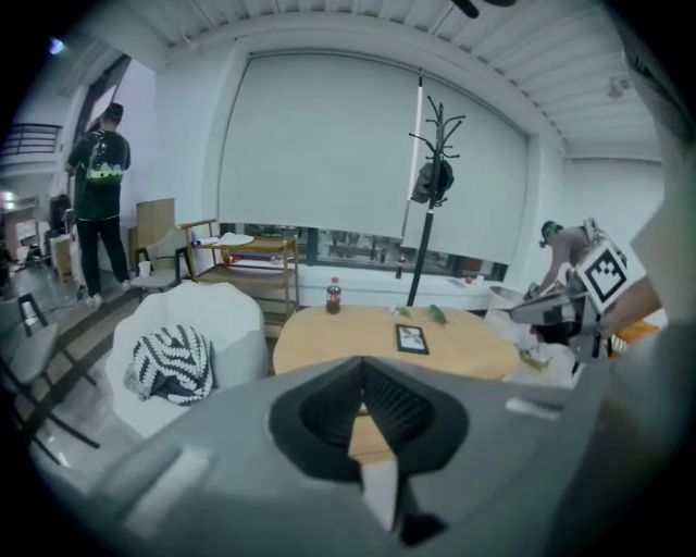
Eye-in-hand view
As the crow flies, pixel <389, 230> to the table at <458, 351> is 111.5 cm.
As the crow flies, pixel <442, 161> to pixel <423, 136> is 62.8 cm.
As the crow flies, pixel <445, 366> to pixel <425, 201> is 93.7 cm.
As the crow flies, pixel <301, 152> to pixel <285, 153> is 13.2 cm.
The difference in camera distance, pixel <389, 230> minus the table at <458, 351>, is 89.5 cm.
